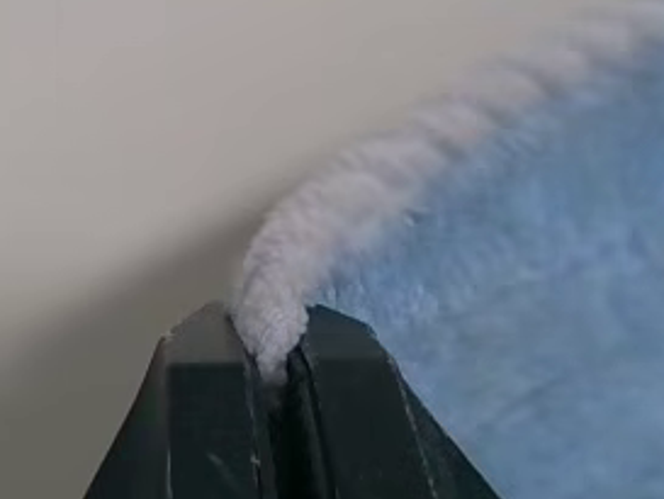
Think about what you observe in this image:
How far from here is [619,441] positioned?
4.56 inches

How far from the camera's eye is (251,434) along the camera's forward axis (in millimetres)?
72

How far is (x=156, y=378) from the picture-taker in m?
0.077

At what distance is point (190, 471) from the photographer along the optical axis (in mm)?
68

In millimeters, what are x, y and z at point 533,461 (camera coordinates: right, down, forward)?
(22, 24, 113)

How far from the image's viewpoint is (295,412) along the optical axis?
7.7cm

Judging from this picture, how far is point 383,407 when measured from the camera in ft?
0.249

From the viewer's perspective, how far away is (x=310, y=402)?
7.6 cm

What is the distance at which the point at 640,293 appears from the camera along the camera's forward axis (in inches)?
4.77

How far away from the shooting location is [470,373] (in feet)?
0.370

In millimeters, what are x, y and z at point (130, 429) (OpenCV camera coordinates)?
(-16, 14, 72)
